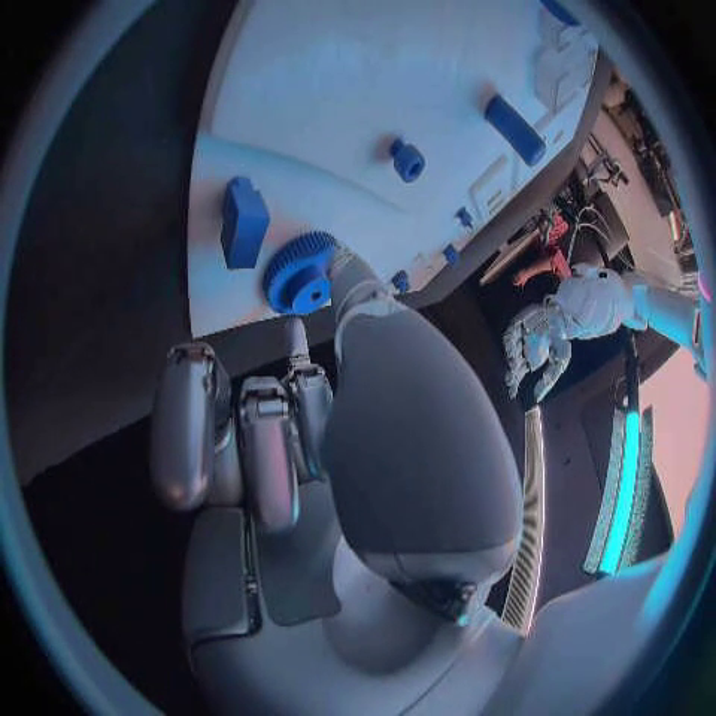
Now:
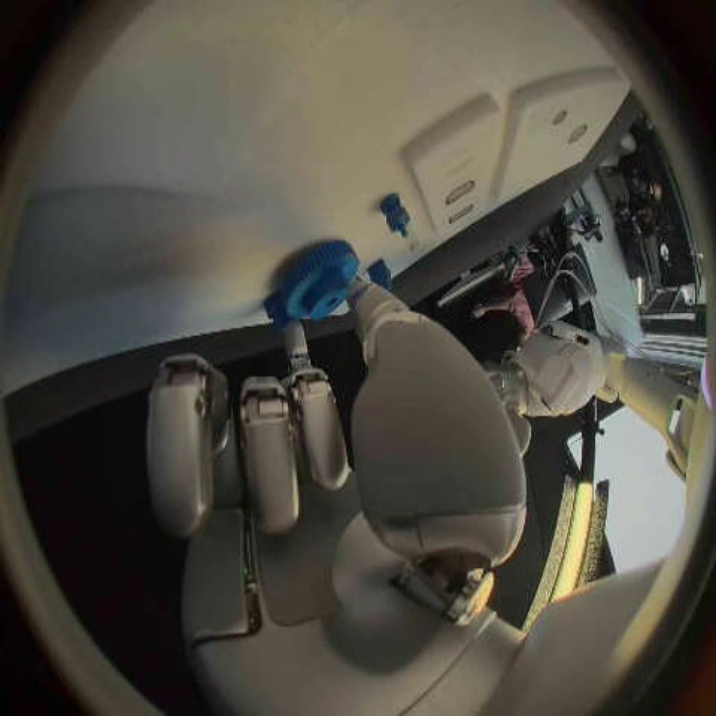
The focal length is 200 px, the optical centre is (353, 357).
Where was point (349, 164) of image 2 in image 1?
[449, 201]
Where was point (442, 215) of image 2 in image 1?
[485, 211]
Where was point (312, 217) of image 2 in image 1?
[430, 226]
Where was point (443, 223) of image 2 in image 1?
[486, 215]
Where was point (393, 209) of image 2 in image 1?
[463, 216]
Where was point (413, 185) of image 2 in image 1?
[471, 201]
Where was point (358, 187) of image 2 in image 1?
[450, 209]
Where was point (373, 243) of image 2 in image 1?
[449, 235]
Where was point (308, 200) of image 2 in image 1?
[431, 218]
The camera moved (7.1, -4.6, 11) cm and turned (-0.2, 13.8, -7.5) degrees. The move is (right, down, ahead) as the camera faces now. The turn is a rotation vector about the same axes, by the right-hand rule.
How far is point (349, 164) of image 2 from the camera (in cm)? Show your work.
Match in image 1: (449, 201)
Lens distortion: too large to triangulate
Estimated depth ≈ 7.3 cm
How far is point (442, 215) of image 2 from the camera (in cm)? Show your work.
Match in image 1: (485, 211)
Lens distortion: too large to triangulate
Estimated depth ≈ 13.6 cm
